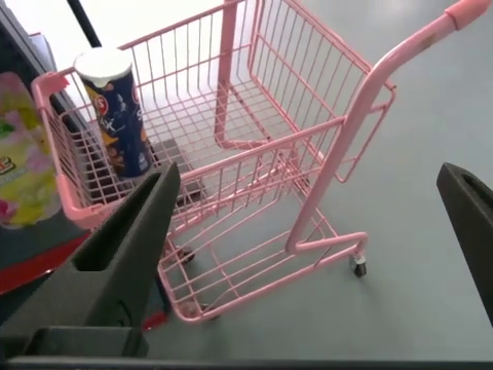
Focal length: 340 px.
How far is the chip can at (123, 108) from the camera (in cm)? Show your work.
True size: about 6.2 cm
Edge pixels: (96, 119), (139, 103)
Size in the image = sqrt((139 - 96)^2 + (119 - 103)^2) = 46 px
Distance = focal length * true size / size in the image = 340 * 6.2 / 46 = 45.8 cm
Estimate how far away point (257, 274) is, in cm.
109.0
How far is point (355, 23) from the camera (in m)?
2.062
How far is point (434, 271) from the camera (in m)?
1.168
